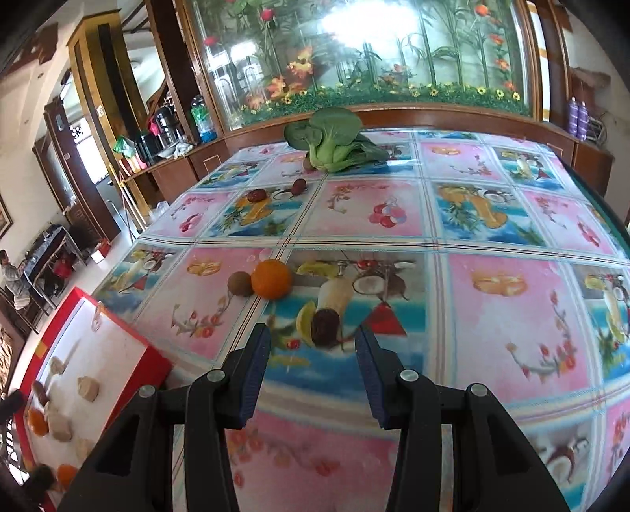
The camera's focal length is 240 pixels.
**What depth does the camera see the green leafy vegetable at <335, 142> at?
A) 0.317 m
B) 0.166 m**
A) 0.317 m

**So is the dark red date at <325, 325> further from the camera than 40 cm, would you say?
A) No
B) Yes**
A) No

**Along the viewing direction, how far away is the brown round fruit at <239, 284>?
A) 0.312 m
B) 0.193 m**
B) 0.193 m

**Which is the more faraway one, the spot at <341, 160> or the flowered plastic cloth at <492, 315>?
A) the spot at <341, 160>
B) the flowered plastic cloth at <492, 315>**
A) the spot at <341, 160>

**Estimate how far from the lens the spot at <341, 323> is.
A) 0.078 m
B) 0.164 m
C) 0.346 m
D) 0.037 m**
B) 0.164 m

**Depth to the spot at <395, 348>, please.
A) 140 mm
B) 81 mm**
A) 140 mm

